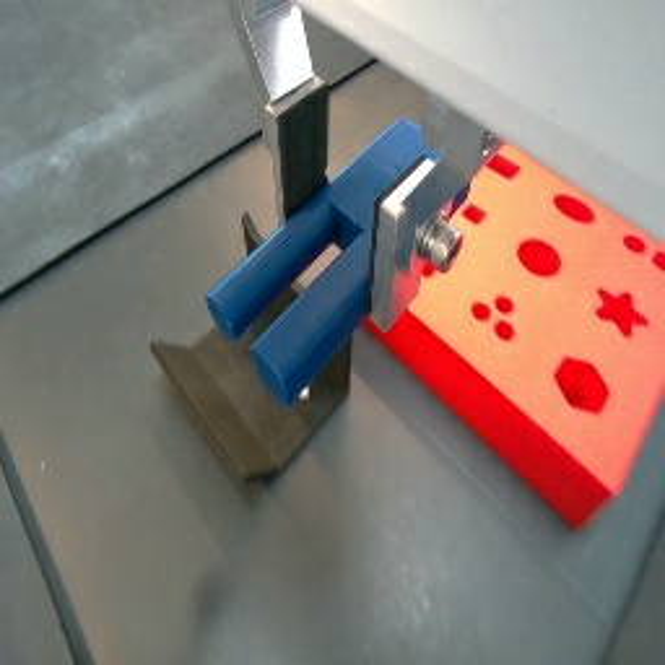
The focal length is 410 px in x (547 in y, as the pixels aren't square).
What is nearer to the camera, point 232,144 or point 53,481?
point 53,481

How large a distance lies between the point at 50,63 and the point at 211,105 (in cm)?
16.4

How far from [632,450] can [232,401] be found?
0.279 m

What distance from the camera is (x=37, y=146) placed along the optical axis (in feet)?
1.331

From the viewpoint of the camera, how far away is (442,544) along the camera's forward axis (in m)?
0.278

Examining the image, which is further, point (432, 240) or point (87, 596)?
point (87, 596)

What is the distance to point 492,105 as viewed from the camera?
69mm

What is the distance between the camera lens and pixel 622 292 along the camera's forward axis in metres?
0.320

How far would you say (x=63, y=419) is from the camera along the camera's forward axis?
1.077ft

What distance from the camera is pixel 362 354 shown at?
35.6cm

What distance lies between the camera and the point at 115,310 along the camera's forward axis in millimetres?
384

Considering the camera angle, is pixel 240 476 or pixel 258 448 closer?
pixel 240 476

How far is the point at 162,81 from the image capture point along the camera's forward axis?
46.4cm

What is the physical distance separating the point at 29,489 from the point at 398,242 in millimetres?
323

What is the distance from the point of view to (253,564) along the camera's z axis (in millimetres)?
273

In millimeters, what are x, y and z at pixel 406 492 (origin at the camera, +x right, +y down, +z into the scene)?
(60, 88, 296)

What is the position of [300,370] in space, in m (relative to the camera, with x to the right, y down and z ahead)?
(-0.008, 0.009, 0.127)

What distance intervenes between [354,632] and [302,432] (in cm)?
10.9

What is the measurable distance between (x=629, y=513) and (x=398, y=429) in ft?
0.548

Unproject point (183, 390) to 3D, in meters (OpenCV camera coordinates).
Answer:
(-0.103, 0.032, 0.295)

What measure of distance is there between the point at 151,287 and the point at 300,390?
1.037ft

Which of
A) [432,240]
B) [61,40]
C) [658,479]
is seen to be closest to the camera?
[432,240]

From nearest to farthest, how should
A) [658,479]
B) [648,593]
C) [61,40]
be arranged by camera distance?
[648,593]
[658,479]
[61,40]
